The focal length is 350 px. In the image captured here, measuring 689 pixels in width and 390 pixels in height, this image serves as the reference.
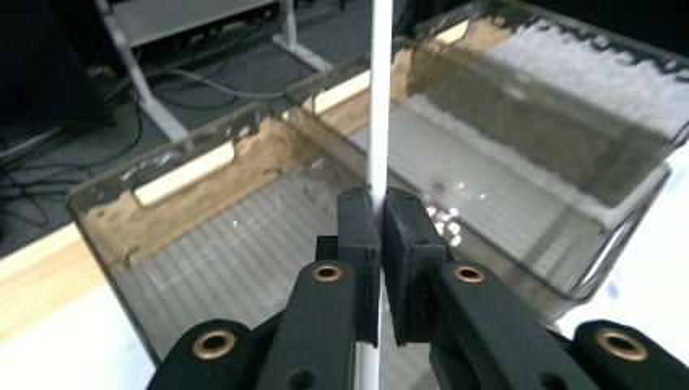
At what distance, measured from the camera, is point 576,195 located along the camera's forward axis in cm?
32.1

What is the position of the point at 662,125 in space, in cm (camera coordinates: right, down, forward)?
(34.6, -7.4, 37.9)

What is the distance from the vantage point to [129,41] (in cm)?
130.4

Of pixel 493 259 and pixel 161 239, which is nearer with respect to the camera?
pixel 493 259

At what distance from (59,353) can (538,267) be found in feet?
1.148

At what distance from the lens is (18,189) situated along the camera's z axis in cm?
119.2

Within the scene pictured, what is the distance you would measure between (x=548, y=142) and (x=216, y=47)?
5.942ft

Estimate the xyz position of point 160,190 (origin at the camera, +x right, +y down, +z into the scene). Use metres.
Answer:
(-0.142, -0.003, 0.272)

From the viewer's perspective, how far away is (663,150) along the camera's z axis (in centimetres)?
26.5

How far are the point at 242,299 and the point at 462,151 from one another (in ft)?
0.830

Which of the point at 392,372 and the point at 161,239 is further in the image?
the point at 161,239

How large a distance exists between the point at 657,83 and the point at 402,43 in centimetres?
27.0

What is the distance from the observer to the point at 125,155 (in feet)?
4.273

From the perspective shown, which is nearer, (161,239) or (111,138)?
(161,239)

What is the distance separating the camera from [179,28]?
1427 millimetres

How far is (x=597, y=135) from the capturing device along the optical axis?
27.8cm

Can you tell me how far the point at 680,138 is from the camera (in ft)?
0.887

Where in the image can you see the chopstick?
[379, 98]
